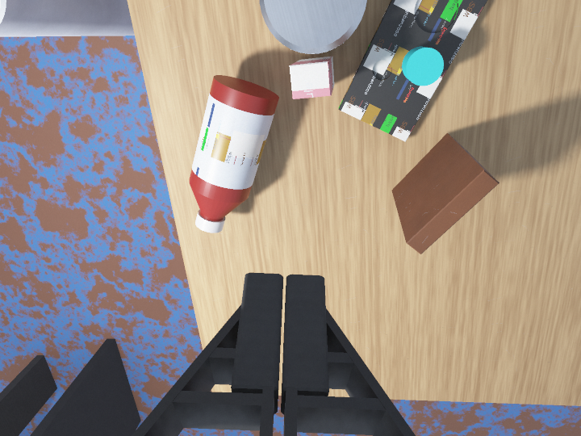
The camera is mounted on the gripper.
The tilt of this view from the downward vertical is 25°.
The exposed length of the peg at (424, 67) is 30 mm.
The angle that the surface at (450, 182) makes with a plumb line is 0°.
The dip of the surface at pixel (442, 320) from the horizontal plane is 0°.
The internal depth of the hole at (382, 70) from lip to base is 4 mm.
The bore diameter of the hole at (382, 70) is 18 mm.
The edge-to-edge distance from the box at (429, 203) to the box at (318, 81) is 116 mm.
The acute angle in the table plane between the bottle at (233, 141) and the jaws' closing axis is 74°.
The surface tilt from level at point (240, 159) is 32°.
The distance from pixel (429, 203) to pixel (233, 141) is 179 mm.
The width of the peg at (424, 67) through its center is 31 mm.
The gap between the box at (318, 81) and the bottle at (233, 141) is 21 mm.
